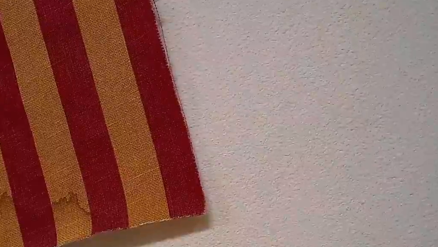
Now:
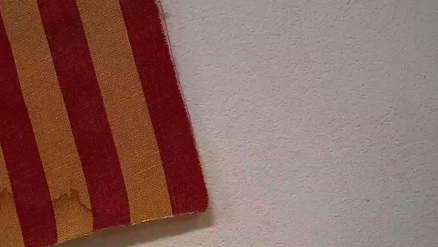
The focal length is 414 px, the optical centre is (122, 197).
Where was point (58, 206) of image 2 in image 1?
[57, 210]
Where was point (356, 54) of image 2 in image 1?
[351, 58]
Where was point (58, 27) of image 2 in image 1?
[57, 33]
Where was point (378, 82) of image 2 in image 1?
[373, 86]
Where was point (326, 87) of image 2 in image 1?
[321, 91]
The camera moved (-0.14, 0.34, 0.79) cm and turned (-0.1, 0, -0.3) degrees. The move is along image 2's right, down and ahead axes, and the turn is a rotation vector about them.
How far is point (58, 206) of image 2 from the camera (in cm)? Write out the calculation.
In image 1: (57, 210)
Lens distortion: small
Corrected for the turn = (57, 210) rotated by (0.1, 0, 0.3) degrees = (57, 209)
Disparity in y = 209 - 206 = 3 px, too small to triangulate
Depth: about 52.3 cm
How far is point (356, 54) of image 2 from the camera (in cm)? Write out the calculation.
In image 1: (351, 58)
Lens distortion: too large to triangulate
Depth: about 44.5 cm
